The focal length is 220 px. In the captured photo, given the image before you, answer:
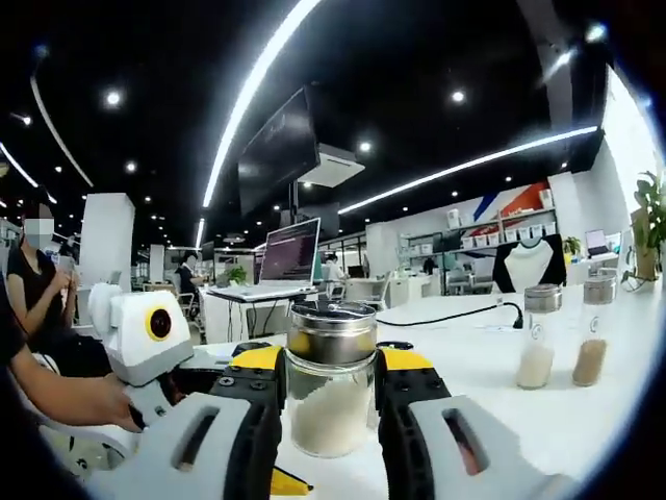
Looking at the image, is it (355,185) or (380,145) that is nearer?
(380,145)

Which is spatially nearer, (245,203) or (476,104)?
(245,203)

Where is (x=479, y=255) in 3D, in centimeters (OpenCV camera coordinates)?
(332.7, 13.3, 413.3)

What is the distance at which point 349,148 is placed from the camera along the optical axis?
337.5 centimetres

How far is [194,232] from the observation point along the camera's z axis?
222.15 inches

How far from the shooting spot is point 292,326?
0.095m

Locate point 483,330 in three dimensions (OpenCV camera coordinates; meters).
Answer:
(0.356, 0.189, 0.397)

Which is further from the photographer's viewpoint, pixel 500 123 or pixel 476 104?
pixel 500 123

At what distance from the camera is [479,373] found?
22.3cm

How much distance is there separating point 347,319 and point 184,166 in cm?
430.4

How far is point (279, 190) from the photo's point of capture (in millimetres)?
800

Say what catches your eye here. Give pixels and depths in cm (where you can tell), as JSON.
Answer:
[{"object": "seasoning bottle", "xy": [330, 394], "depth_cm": 8.6}, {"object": "black cable", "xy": [458, 315]}]

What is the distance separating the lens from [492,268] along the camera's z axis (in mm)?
3284

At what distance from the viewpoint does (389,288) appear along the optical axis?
3.452m

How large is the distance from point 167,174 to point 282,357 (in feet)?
15.236

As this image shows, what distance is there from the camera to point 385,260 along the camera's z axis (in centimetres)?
573.1

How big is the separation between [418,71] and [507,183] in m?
3.722

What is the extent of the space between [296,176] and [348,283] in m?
3.588
